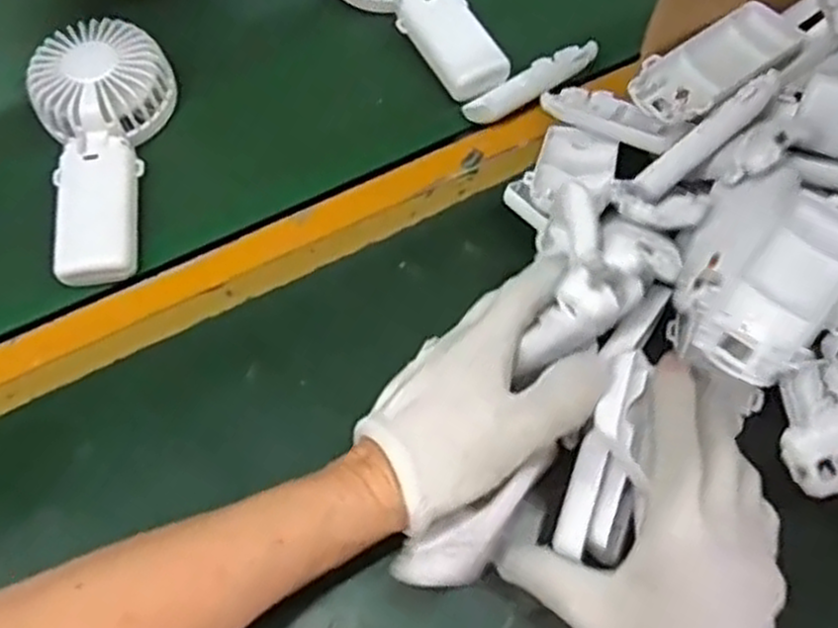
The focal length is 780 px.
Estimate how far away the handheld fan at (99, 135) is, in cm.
49.1
